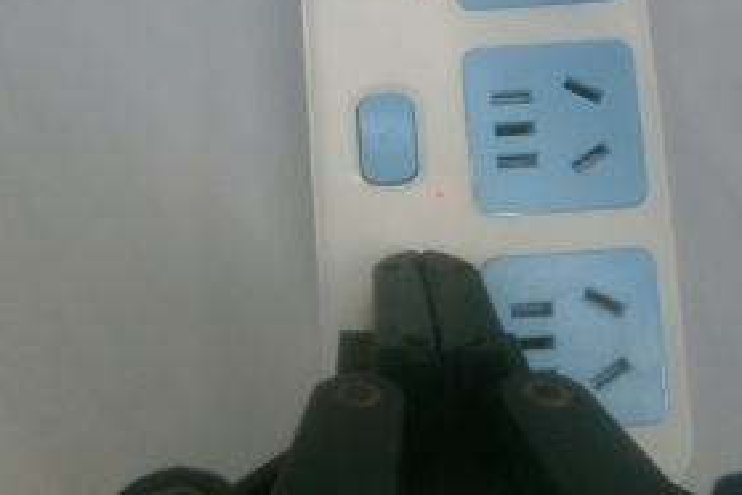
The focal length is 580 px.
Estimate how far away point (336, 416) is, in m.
0.068
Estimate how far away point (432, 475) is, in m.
0.080
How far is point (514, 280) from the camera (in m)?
0.114
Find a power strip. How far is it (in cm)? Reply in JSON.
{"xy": [488, 161], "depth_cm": 11.6}
